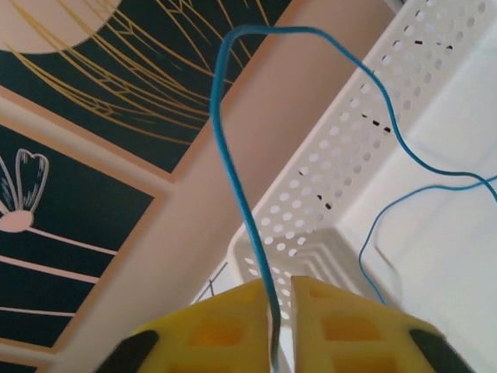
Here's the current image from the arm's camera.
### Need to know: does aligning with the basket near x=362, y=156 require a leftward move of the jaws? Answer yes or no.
no

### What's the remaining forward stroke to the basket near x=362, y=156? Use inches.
8.9 inches

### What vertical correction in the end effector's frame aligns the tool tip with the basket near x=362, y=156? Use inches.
down: 2.4 inches

